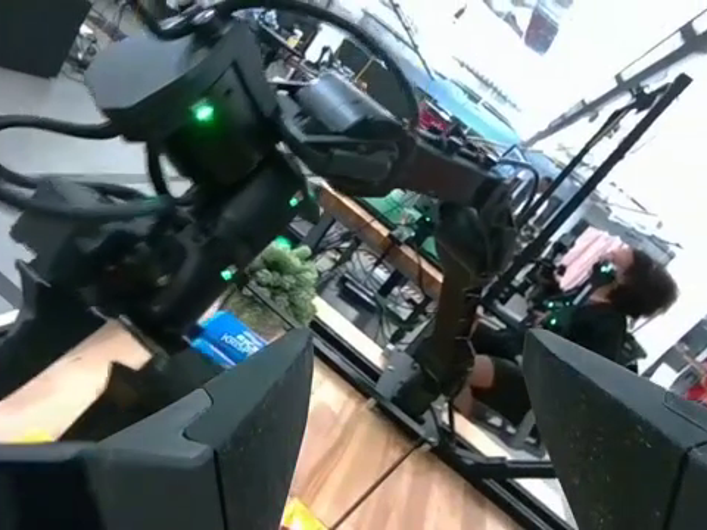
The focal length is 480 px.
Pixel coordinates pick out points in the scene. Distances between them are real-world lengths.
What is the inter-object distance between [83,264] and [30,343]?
0.079m

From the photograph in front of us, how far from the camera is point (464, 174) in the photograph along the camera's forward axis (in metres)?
0.394

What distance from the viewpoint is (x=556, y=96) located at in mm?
4709

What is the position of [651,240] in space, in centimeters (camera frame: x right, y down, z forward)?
(278.2, -22.6, 426.2)

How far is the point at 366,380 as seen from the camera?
2.504 feet

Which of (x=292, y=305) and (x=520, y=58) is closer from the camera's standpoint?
(x=292, y=305)

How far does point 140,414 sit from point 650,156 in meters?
4.915

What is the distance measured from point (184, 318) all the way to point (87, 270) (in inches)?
2.19

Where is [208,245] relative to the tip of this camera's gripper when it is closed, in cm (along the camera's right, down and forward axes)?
(-9.6, -3.1, 16.0)

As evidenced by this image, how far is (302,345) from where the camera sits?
0.094 meters

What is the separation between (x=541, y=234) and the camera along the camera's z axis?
5.712 ft

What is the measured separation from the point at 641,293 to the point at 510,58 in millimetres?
3774

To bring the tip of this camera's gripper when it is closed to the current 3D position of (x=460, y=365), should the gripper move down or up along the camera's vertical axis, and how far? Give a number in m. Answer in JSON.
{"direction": "down", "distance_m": 0.127}

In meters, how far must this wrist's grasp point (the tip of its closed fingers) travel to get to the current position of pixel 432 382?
0.655

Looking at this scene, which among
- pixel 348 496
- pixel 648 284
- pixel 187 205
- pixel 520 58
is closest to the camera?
pixel 187 205

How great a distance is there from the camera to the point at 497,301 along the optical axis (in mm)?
1912

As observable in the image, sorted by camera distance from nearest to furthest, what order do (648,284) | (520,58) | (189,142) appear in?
(189,142)
(648,284)
(520,58)

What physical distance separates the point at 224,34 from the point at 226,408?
212 mm

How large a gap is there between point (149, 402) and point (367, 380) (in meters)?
0.554

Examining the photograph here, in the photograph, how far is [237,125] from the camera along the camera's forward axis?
0.826ft

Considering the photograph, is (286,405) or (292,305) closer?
(286,405)

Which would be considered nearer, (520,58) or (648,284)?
(648,284)

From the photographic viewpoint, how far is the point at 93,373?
1.566 ft

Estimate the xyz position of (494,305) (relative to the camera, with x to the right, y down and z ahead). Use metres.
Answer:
(0.579, 0.166, 1.925)

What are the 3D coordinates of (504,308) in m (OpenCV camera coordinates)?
(0.711, 0.204, 2.199)

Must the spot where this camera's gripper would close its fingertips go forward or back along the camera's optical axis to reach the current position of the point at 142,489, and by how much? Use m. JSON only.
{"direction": "back", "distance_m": 0.066}

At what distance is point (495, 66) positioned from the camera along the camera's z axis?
4.912 meters
